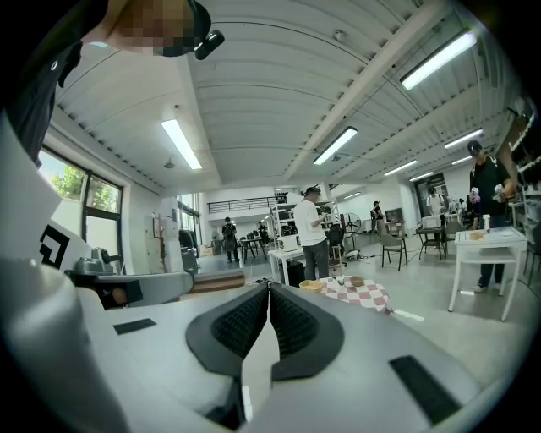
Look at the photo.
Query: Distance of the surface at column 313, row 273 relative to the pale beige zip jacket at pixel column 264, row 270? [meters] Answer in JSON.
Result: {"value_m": null}
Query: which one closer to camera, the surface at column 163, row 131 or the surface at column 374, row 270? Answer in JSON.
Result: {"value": "surface at column 163, row 131"}
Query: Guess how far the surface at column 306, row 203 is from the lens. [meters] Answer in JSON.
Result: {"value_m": 1.90}
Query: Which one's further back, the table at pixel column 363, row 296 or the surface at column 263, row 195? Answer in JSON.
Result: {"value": "surface at column 263, row 195"}
